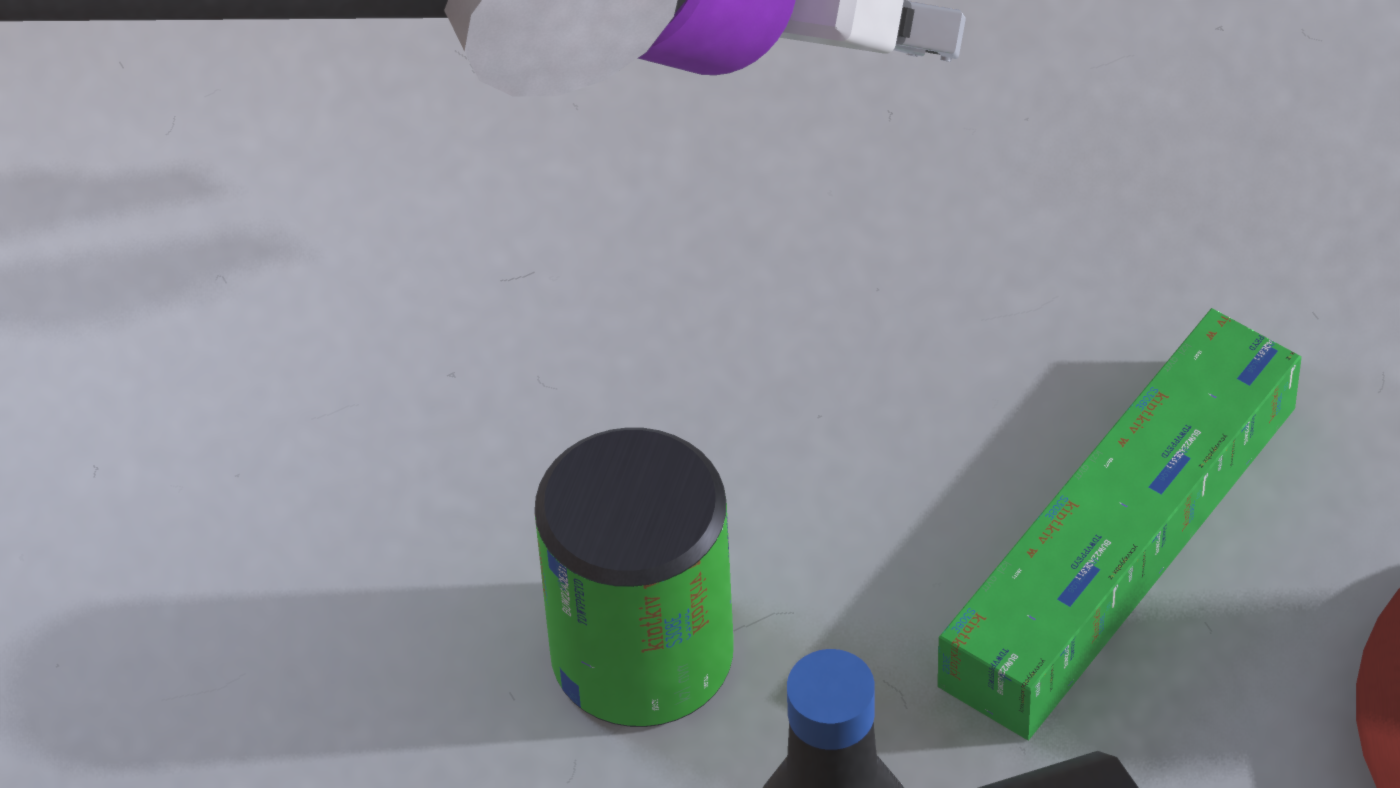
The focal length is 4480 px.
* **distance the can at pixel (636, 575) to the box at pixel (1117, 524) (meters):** 0.21
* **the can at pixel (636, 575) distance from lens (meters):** 1.70
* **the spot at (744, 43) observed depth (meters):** 1.70
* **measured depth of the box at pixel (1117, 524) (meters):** 1.80
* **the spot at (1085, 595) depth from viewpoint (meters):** 1.78
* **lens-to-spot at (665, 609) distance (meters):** 1.72
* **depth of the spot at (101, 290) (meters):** 1.93
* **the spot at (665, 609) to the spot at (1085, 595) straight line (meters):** 0.17
